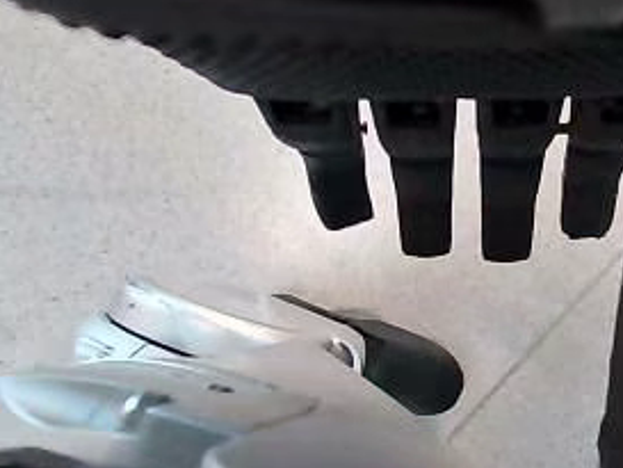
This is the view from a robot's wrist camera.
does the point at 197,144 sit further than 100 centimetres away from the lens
no

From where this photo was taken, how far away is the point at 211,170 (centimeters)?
about 64.3 centimetres

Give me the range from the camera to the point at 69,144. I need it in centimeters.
about 66.4 centimetres

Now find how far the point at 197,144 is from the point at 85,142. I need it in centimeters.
about 9.1 centimetres

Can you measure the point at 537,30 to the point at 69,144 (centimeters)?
about 64.6 centimetres

